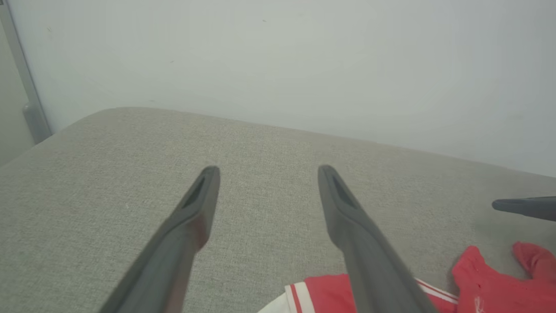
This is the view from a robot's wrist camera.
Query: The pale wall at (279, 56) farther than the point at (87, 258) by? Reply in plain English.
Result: Behind the point at (87, 258), at a greater camera distance, sits the pale wall at (279, 56), by 35.3 centimeters.
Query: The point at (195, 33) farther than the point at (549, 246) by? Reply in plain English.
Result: Behind the point at (549, 246), at a greater camera distance, sits the point at (195, 33), by 25.9 centimeters.
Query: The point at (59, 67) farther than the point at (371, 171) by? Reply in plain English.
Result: Behind the point at (371, 171), at a greater camera distance, sits the point at (59, 67), by 24.7 centimeters.
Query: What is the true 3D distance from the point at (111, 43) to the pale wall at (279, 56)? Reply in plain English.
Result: Going straight from the point at (111, 43) to the pale wall at (279, 56) covers 40.0 centimeters.
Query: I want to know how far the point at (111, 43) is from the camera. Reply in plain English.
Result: From the viewpoint of this photo, the point at (111, 43) is 57.5 centimeters away.
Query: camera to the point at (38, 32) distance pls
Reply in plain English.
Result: The distance between the lens and the point at (38, 32) is 57.4 centimeters.
